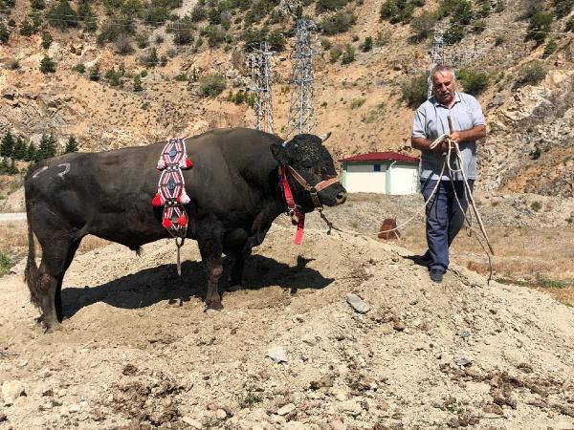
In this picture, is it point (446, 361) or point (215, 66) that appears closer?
point (446, 361)

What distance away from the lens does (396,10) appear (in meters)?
73.1

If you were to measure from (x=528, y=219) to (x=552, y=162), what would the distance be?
10.1 m

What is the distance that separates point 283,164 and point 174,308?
259 centimetres

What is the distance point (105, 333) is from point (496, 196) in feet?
105

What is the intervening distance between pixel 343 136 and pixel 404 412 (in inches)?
2128

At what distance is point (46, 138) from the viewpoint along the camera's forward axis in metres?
54.8

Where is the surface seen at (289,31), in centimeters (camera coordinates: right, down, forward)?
(36, -2759, 7856)

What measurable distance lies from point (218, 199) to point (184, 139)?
3.85ft

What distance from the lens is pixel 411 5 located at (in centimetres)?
7275

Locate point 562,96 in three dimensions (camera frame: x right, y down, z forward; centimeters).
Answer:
(2296, -991, 4362)

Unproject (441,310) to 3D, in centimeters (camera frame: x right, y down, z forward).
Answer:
(200, 123, 678)

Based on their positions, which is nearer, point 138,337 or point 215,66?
point 138,337

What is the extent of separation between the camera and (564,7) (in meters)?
55.2

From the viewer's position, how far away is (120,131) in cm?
5944

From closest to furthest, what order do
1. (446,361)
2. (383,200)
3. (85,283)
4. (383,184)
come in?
1. (446,361)
2. (85,283)
3. (383,200)
4. (383,184)

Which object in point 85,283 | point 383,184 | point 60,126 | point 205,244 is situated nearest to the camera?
point 205,244

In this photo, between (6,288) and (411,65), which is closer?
(6,288)

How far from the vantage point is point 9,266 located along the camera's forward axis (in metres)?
13.5

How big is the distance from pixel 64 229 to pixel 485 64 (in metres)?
57.3

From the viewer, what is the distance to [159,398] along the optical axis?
207 inches

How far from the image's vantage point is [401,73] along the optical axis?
205 ft

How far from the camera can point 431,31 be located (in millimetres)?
66125
